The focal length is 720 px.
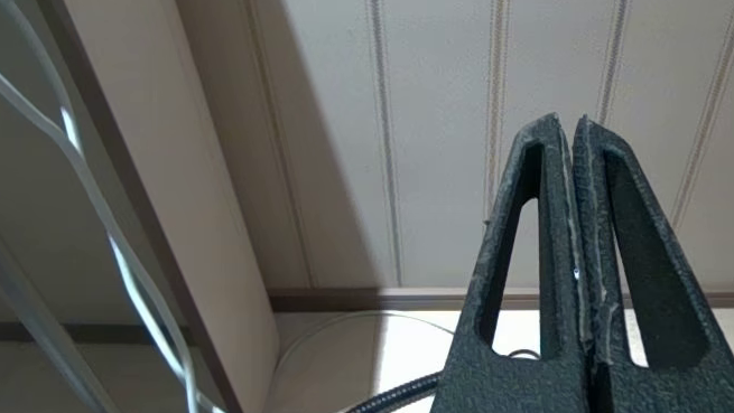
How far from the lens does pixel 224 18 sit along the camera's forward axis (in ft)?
2.33

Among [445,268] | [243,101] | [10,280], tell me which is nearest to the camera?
[10,280]

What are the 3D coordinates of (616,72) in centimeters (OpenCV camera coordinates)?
(24.9, -13.4, 69.0)

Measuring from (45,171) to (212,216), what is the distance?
227 mm

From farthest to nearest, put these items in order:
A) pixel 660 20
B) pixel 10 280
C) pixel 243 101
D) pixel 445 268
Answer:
pixel 445 268
pixel 243 101
pixel 660 20
pixel 10 280

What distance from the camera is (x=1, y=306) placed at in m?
1.12

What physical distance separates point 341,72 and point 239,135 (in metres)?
0.15

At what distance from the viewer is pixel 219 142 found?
2.617 ft

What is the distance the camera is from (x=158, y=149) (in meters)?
0.65

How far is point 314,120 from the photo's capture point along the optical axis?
786mm

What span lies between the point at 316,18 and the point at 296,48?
0.05 meters

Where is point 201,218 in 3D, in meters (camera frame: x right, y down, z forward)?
(-0.158, 0.011, 0.756)

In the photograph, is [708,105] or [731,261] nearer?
[708,105]

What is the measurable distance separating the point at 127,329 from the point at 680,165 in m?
0.80

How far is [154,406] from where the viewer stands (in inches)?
40.17

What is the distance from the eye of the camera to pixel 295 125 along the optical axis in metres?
0.81

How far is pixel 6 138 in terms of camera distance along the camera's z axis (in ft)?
2.79

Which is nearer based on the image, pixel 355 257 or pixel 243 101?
pixel 243 101

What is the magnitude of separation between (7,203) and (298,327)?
1.265 feet

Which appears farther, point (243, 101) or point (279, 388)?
point (279, 388)

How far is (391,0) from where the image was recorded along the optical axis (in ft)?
2.18

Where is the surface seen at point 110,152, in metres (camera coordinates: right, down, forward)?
(-0.193, -0.042, 0.600)

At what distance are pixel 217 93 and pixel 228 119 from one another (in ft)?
0.11
